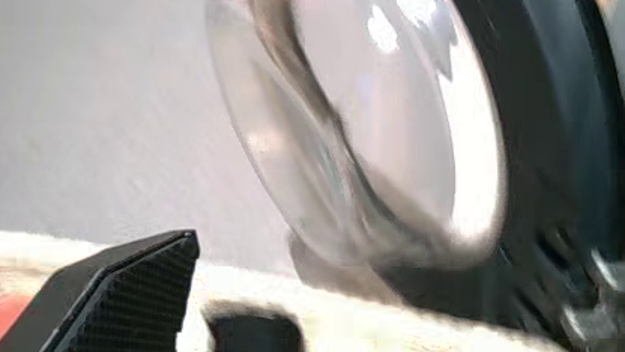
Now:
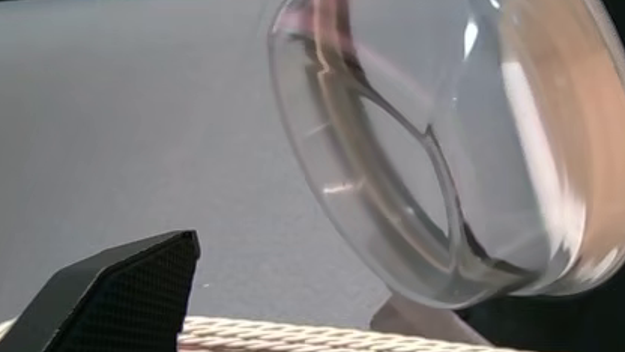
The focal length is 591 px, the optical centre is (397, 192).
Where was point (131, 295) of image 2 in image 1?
on the gripper
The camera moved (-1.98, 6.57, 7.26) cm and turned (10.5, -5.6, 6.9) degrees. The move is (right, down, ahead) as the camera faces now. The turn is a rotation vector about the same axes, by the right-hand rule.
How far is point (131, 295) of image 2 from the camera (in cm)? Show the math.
In image 1: it moves with the camera, so can't triangulate
Depth by eye: about 8.3 cm
